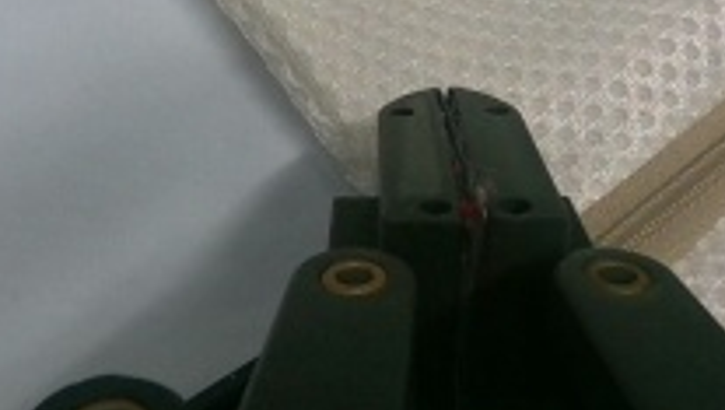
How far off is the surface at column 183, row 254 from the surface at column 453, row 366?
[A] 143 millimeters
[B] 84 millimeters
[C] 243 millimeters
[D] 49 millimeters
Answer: [D] 49 millimeters
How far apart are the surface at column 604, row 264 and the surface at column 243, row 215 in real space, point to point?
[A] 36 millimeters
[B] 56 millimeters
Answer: [B] 56 millimeters
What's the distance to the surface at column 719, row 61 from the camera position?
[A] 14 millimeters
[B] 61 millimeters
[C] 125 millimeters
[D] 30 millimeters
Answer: [C] 125 millimeters
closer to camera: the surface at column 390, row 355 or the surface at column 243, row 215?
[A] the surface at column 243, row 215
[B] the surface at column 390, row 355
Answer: [B] the surface at column 390, row 355
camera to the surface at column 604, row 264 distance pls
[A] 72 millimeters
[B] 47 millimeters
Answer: [A] 72 millimeters
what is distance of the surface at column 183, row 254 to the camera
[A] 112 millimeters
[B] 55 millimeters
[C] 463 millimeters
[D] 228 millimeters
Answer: [A] 112 millimeters
